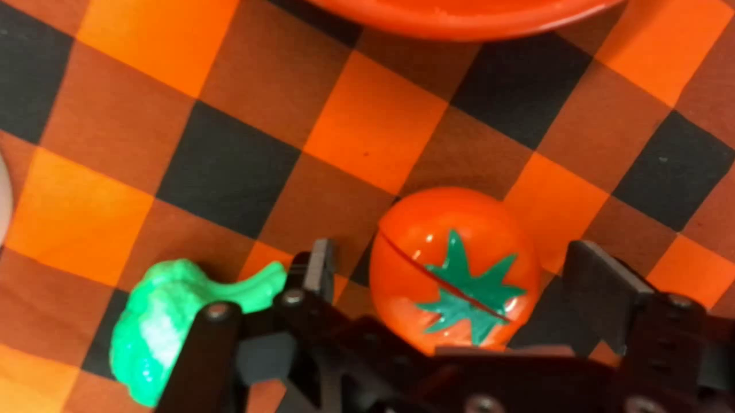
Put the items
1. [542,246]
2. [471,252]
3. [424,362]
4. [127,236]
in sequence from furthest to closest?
[542,246], [127,236], [471,252], [424,362]

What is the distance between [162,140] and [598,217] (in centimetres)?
18.2

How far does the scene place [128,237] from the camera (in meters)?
0.166

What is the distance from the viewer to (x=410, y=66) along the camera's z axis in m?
0.159

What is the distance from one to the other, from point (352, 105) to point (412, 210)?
1.84 inches

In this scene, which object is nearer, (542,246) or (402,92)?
(402,92)

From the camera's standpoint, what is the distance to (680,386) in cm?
8.0

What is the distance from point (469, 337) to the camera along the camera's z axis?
0.481ft

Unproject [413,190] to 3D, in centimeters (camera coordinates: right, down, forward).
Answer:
(1.8, -0.7, 17.2)

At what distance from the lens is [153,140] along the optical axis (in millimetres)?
157

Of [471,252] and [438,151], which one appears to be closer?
[471,252]

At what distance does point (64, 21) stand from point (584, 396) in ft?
0.617

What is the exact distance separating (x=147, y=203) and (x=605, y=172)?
7.37 inches

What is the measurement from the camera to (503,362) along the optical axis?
0.311ft

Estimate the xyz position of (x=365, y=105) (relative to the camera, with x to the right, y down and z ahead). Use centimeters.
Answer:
(-0.1, -3.9, 16.1)

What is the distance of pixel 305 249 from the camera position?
0.572 ft

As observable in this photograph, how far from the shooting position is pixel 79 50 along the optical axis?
0.479 feet

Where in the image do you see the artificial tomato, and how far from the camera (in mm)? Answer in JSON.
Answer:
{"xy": [442, 229], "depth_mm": 145}
